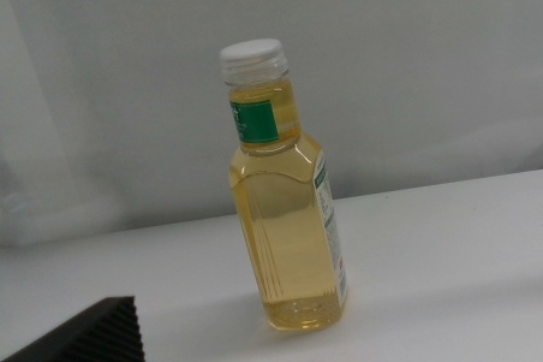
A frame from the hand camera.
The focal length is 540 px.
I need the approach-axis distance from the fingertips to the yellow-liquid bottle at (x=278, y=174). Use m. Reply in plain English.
The yellow-liquid bottle at (x=278, y=174) is 0.21 m ahead.
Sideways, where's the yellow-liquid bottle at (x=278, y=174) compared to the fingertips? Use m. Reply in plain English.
Approximately 0.05 m to the left.
